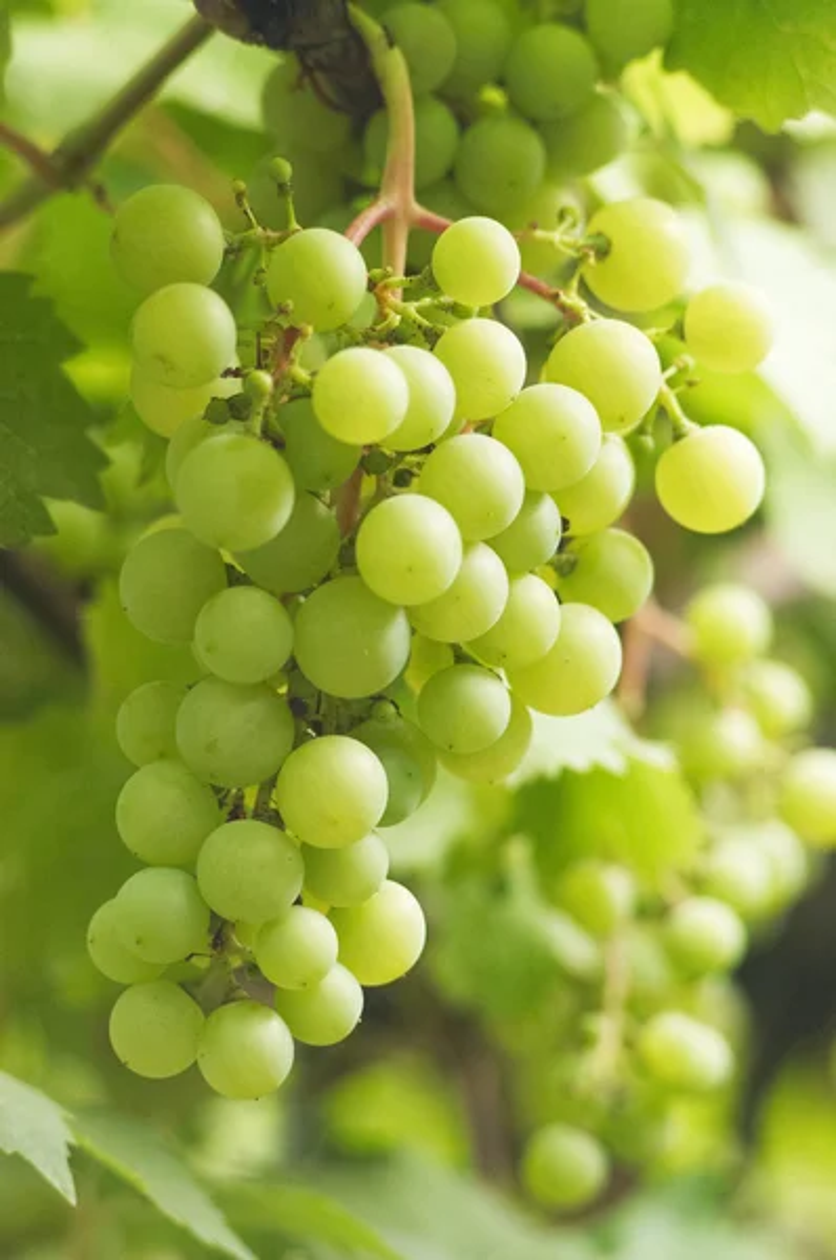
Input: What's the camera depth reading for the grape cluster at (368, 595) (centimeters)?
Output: About 29.8 centimeters.
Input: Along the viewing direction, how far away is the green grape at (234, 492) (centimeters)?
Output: About 28.5 centimeters.
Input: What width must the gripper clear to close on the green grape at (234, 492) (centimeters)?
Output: About 1.6 centimeters.
